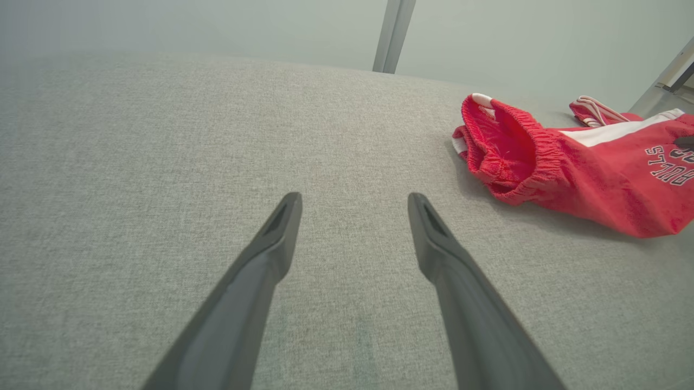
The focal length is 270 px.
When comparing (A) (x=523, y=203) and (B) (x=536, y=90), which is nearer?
(A) (x=523, y=203)

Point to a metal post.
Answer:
(392,35)

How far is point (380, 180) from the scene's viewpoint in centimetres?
22.1

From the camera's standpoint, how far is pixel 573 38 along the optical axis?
775 millimetres

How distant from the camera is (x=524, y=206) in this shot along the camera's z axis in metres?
0.23

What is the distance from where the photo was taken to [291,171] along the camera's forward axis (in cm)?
21.0

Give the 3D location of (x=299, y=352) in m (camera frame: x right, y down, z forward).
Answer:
(-0.025, 0.084, 0.134)

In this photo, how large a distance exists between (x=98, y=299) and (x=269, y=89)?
0.24 meters

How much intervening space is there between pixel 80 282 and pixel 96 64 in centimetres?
27.0

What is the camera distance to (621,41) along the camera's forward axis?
81.1 cm

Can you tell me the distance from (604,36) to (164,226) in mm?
1223

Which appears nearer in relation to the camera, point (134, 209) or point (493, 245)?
point (134, 209)

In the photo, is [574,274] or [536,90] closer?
[574,274]

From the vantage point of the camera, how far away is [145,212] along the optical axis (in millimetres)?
163

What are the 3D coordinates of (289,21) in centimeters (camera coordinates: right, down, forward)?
(-13.2, -38.0, 59.6)

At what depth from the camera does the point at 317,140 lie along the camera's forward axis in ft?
0.79

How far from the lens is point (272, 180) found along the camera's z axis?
0.20 metres

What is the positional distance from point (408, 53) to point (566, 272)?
26.57 inches

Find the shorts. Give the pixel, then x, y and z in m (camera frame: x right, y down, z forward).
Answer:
(597, 173), at (0.202, -0.012, 0.207)
